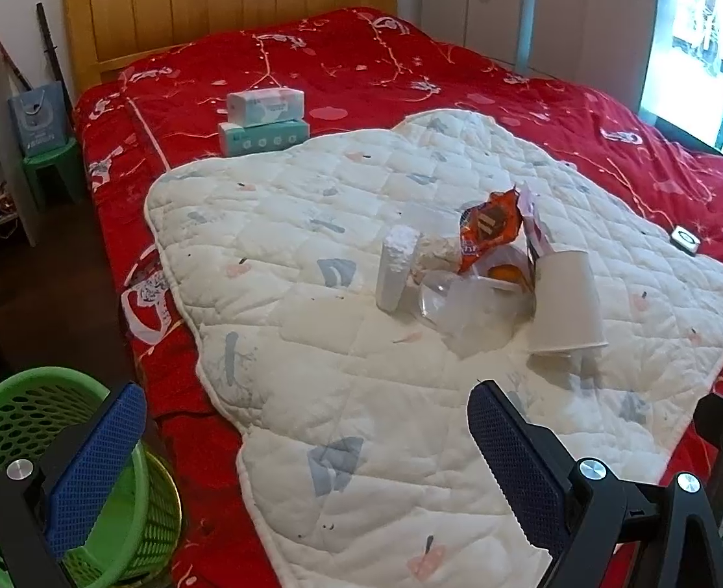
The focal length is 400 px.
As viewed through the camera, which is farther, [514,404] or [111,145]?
[111,145]

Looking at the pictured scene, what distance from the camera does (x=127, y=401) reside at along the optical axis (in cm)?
9.1

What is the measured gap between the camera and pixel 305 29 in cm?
149.6

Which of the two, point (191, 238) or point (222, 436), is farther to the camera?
point (191, 238)

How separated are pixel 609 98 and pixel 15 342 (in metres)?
2.28

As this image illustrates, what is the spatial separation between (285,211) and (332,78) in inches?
35.63

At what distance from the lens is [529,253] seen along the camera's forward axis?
366 millimetres

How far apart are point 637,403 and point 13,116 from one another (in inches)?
79.21

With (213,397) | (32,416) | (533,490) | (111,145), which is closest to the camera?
(533,490)

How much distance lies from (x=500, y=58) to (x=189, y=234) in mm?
2150

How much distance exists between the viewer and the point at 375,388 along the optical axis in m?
0.30

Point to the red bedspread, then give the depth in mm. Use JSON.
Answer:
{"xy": [435, 66], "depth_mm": 1392}

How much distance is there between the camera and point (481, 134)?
80.0 cm

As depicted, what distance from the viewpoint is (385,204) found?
1.738 ft

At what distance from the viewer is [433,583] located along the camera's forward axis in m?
0.20

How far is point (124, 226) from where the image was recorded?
0.57 metres

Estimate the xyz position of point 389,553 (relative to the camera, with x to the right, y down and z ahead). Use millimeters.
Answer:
(24, 168, 220)

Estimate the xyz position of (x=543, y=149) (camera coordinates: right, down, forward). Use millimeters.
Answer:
(425, -317, 805)
